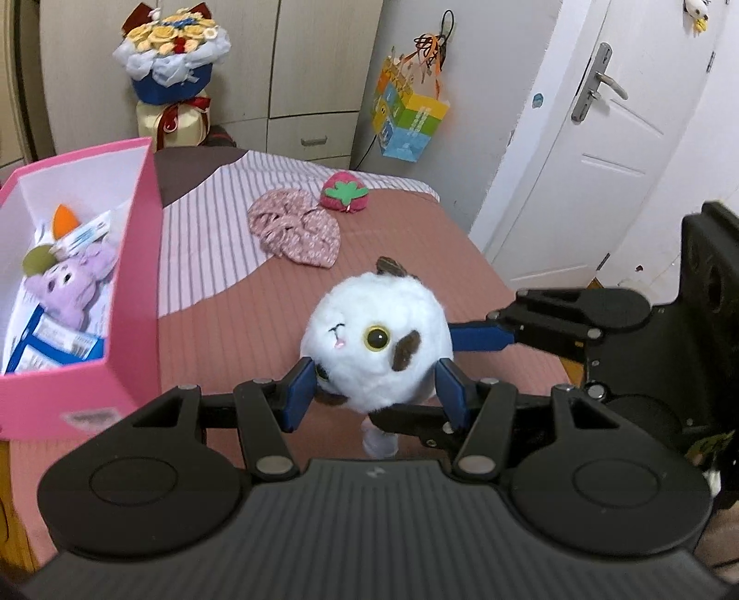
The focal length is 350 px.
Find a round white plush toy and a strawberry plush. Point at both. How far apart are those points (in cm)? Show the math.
Round white plush toy: at (375, 340), depth ≈ 14.5 cm
Strawberry plush: at (344, 194), depth ≈ 42.6 cm
Gap across the image ≈ 14.4 cm
Depth gap = 42.6 - 14.5 = 28.1 cm
Straight-line distance = √(gap across the image² + depth gap²) = √(14.4² + 28.1²) = 31.6 cm
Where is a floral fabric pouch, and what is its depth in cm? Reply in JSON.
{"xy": [294, 231], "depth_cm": 36.6}
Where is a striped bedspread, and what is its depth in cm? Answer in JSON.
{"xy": [208, 220], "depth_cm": 37.7}
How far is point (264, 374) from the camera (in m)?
0.272
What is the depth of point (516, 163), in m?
0.697
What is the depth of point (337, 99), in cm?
104.8
